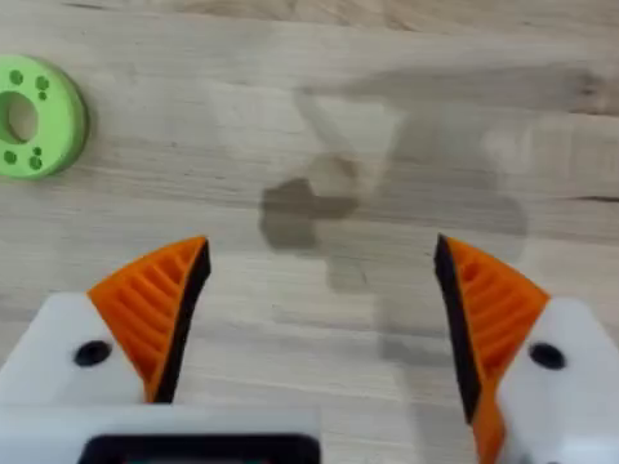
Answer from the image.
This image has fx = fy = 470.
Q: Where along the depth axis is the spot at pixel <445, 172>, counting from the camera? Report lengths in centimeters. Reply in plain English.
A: From the lens, the spot at pixel <445, 172> is about 34.7 cm away.
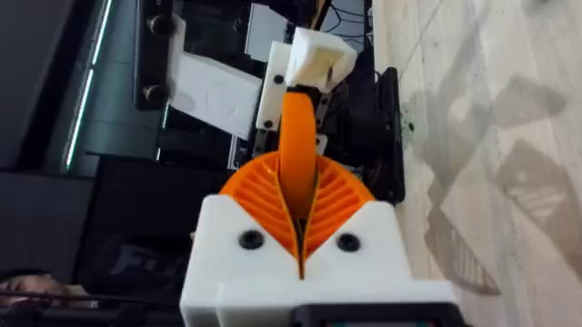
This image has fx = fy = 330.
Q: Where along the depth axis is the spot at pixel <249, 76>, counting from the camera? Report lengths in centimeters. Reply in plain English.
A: From the lens, the spot at pixel <249, 76> is about 31.3 cm away.
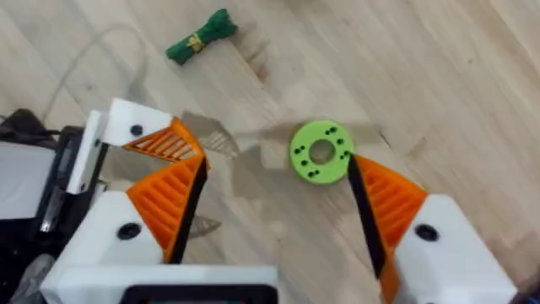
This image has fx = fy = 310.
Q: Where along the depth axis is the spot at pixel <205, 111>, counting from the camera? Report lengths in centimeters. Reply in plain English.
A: From the lens, the spot at pixel <205, 111> is about 44.7 cm away.
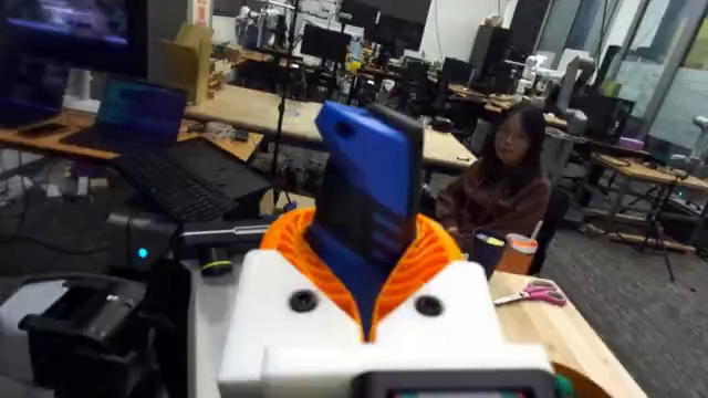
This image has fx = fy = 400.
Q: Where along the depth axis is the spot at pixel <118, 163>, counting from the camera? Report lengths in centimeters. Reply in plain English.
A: From the lens, the spot at pixel <118, 163> is about 111.5 cm away.
